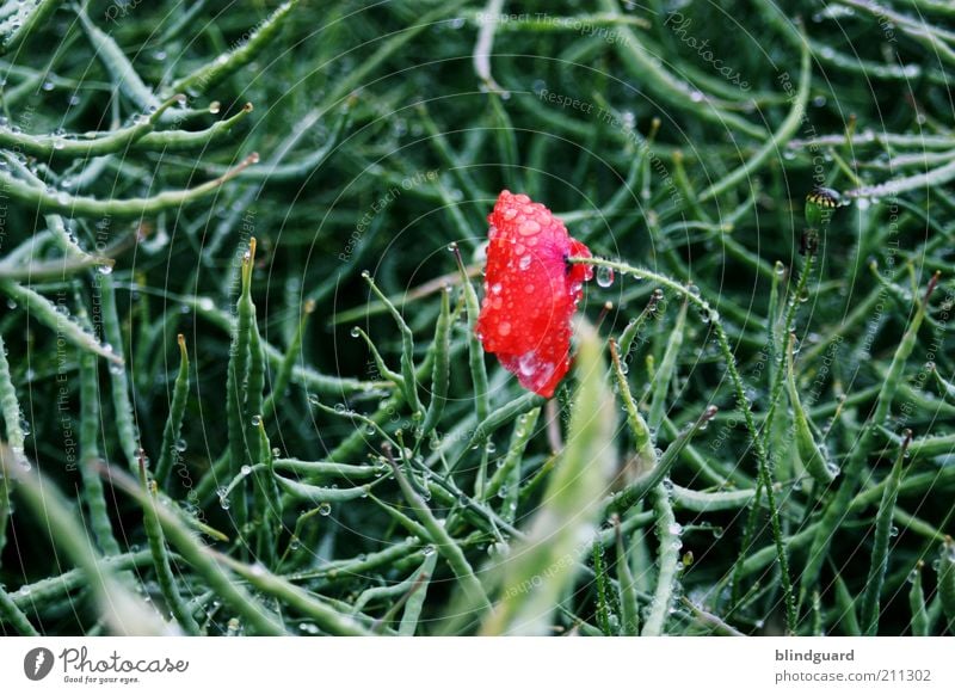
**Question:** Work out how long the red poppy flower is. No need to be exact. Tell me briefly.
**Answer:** Maybe 6 centimeters.

